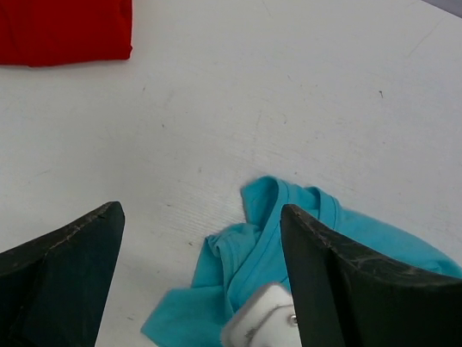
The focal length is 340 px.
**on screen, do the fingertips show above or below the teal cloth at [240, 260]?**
Above.

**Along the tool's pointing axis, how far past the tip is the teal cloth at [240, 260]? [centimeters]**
6.3 centimeters.

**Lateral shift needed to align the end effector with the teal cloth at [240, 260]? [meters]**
Right: 0.033 meters.

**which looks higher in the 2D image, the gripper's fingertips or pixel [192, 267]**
The gripper's fingertips.

